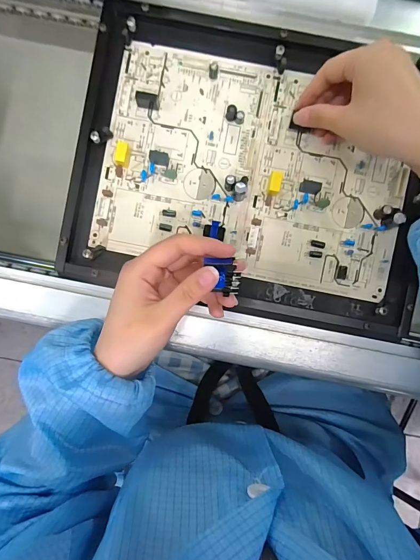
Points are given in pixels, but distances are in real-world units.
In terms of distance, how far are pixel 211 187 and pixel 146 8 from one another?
17.2cm

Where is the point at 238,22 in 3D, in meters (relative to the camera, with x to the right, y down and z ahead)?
(0.027, -0.243, 0.347)

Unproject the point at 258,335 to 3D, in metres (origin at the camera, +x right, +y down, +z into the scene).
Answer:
(0.045, 0.054, 0.315)

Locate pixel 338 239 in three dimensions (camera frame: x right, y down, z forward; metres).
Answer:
(0.123, -0.037, 0.333)

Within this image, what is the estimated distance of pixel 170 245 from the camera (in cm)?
24.3

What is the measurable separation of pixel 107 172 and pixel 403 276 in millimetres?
300

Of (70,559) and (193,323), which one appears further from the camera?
(193,323)

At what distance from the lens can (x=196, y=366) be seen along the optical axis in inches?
19.78

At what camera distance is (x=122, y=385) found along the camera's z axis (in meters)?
0.238

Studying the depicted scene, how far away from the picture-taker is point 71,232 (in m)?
0.325

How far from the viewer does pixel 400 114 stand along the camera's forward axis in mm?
259

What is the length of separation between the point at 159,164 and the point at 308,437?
367 mm

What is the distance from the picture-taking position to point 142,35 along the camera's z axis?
13.47 inches

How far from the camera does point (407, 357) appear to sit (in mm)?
317

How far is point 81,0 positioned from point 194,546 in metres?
0.468

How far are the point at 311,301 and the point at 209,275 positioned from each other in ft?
0.484

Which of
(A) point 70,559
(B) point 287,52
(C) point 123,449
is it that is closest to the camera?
(A) point 70,559

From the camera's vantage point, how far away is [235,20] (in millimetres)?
346

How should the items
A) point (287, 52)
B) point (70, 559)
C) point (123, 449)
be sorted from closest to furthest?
point (70, 559), point (123, 449), point (287, 52)

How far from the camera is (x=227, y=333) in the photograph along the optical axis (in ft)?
1.033

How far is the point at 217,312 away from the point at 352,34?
0.949 feet

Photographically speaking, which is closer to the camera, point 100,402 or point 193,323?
point 100,402

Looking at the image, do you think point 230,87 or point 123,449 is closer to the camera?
point 123,449
